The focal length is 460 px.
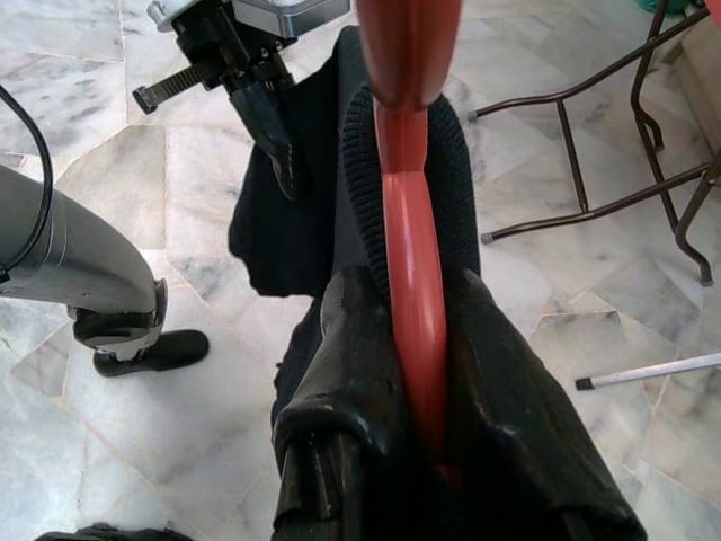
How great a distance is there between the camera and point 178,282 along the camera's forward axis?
2.978 ft

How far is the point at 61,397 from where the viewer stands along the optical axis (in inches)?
30.47

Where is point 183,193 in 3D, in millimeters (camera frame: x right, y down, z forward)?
(-389, -152, 1005)

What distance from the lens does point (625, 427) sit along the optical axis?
0.945 meters

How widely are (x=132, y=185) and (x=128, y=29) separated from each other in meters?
0.510

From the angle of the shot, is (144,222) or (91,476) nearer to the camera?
(91,476)

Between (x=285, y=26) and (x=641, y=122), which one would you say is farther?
(x=641, y=122)

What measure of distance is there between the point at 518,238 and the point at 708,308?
0.505 m

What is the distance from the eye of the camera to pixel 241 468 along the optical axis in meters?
0.772

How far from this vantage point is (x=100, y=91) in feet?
3.589

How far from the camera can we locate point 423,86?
0.064 metres

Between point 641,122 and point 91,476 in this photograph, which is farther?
point 641,122

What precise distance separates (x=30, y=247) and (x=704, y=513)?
1194 millimetres

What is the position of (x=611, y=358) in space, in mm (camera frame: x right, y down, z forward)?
(562, 216, 1008)

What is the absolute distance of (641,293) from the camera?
1.105 metres

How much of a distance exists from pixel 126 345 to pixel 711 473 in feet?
3.721

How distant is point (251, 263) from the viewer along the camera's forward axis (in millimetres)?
348

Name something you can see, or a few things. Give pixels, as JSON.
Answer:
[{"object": "red hanger", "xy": [408, 214]}]
